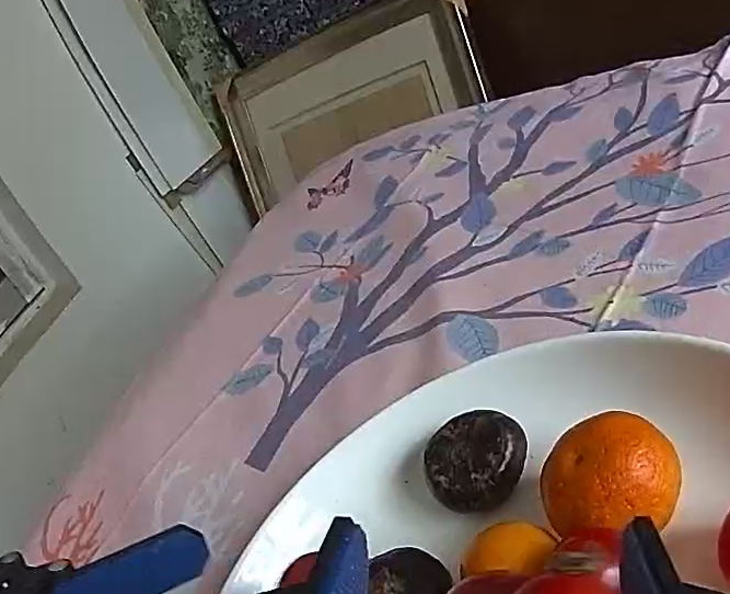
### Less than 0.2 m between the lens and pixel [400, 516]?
nope

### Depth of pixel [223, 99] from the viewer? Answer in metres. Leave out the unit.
1.535

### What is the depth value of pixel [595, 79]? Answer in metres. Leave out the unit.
0.568

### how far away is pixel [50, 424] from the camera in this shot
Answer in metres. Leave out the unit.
1.246

